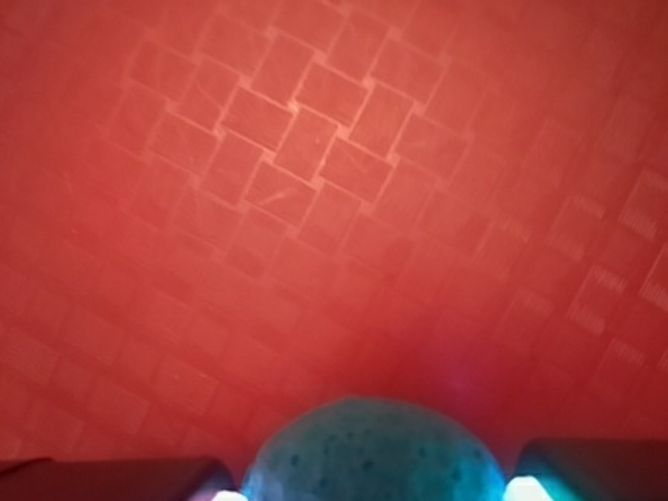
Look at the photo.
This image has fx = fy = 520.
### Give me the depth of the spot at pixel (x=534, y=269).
0.078 m.

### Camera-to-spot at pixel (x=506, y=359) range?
0.078 m.

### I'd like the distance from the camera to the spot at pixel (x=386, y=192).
0.079 m.

